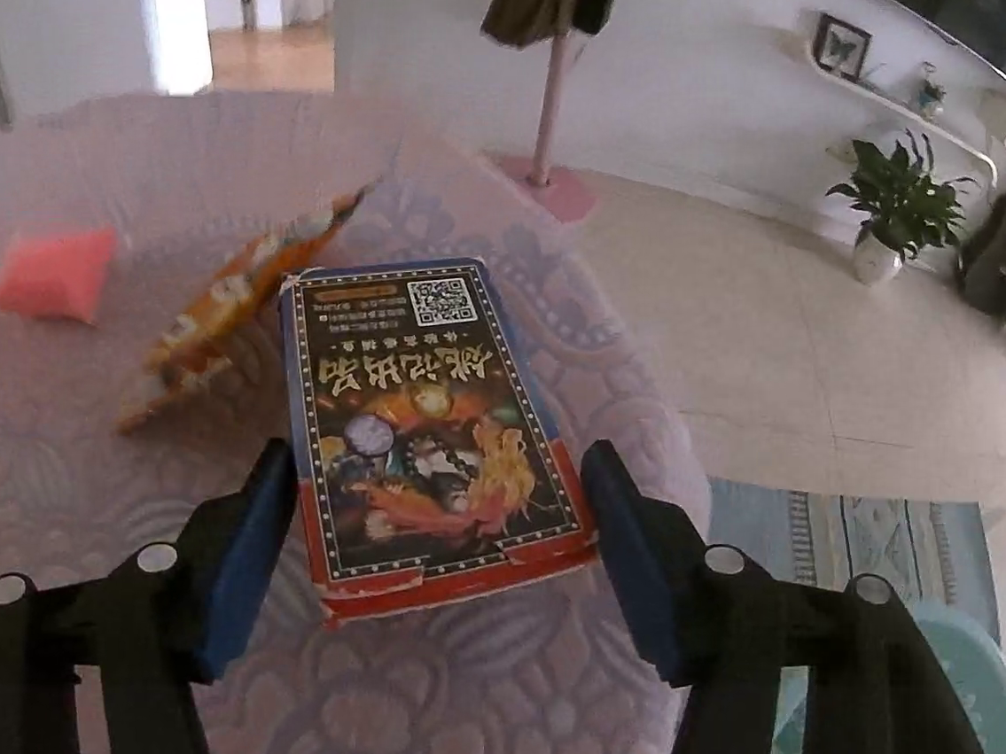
Width across the box, please. Use mm. Use a full sentence.
To fit around the box, the fingers should spread 55 mm.
